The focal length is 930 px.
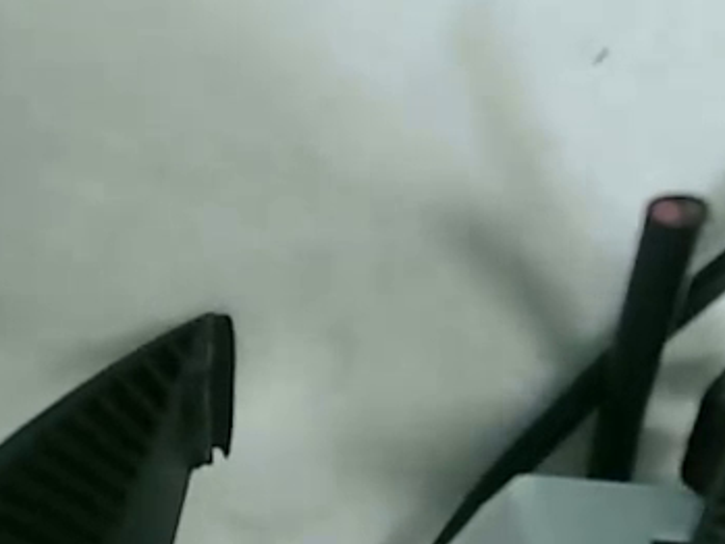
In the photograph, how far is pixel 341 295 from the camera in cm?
12.3

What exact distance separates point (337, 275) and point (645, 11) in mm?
48

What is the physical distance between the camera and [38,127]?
111 mm

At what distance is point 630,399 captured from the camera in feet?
0.419

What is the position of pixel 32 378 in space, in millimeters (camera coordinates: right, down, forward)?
(-45, 15, 126)

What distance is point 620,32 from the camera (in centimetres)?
11.0

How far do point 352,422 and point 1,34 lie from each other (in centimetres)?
6.9

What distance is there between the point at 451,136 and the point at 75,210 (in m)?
0.048

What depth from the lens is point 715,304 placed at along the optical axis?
126 mm

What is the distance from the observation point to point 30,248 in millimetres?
118

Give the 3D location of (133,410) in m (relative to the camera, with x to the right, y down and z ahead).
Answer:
(-0.026, 0.016, 0.106)

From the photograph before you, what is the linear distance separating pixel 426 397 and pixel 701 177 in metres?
0.045

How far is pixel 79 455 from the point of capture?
0.317 ft

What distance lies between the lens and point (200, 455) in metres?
0.118

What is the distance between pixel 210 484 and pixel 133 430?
1.43 inches

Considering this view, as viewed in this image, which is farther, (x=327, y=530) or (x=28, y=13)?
(x=327, y=530)

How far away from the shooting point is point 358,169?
0.379 ft

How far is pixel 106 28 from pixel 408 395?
2.48 inches

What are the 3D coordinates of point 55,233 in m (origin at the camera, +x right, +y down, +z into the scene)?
(-0.039, -0.005, 0.117)

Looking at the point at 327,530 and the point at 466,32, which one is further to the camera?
the point at 327,530
